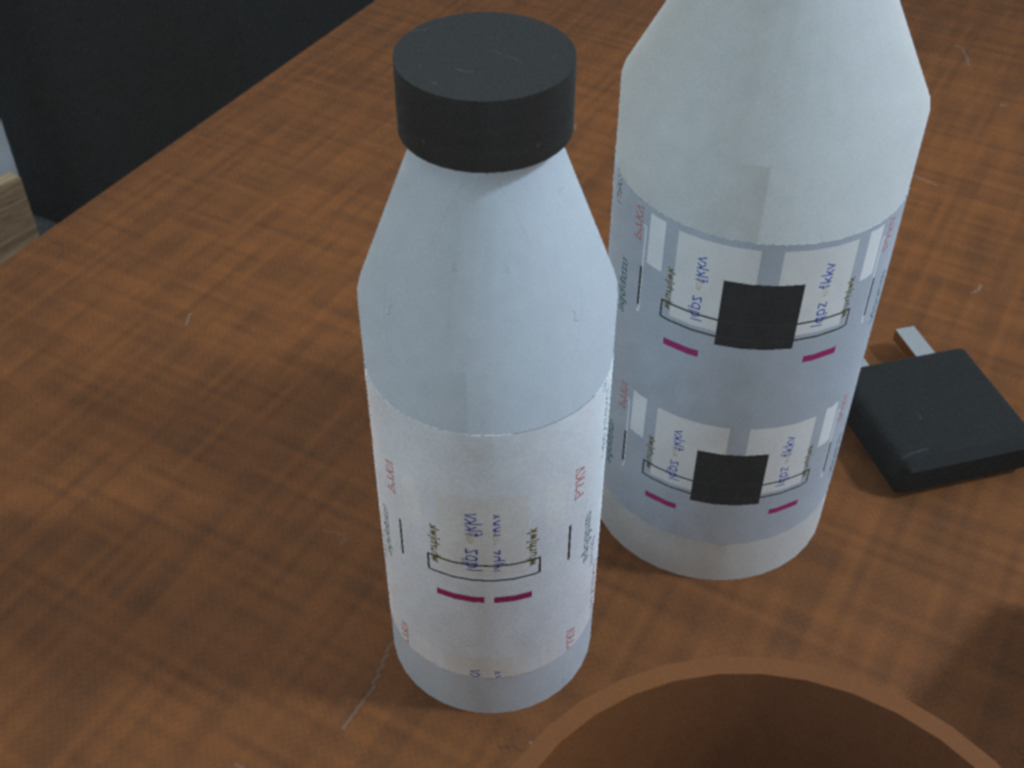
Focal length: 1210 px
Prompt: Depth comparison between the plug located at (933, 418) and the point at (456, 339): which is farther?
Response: plug located at (933, 418)

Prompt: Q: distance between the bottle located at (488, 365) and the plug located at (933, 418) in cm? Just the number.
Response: 17.8

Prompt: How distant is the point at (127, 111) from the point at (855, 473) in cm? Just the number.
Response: 123.8

